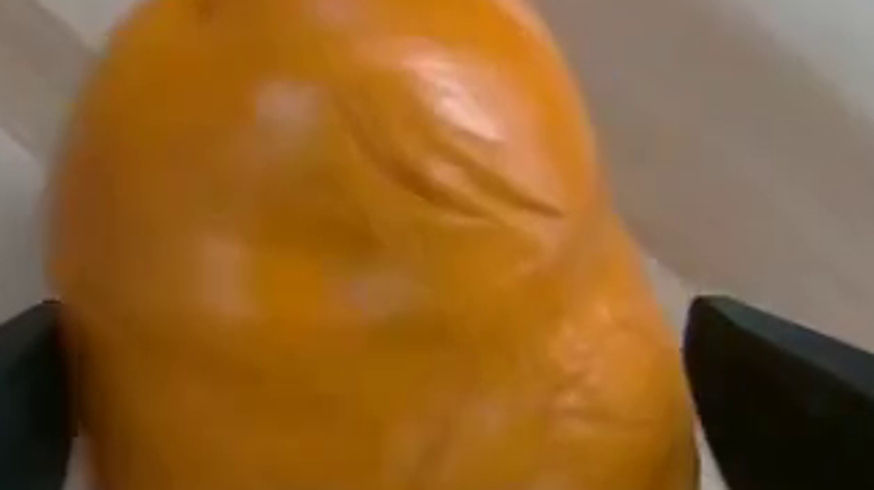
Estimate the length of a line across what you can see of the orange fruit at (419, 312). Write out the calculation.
Real size ≈ 5.8 cm
Opposite edges: (80, 386), (641, 265)
Size in the image = √((641 - 80)² + (386 - 265)²) = 574 px
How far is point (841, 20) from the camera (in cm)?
12.8
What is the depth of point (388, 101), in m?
0.080
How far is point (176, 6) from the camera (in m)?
0.088
